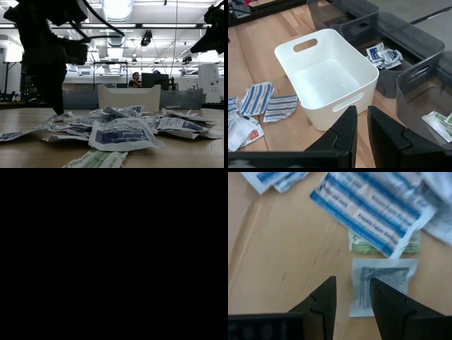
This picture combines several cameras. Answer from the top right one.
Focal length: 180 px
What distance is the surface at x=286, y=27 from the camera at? around 59.1cm
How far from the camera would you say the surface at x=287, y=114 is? around 34.6cm
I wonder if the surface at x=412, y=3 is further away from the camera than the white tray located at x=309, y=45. yes
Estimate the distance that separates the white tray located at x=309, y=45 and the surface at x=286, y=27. around 22.4cm
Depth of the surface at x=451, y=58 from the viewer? around 30.2cm
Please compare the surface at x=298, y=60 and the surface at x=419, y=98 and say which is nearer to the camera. the surface at x=419, y=98
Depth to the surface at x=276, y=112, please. around 35.0cm
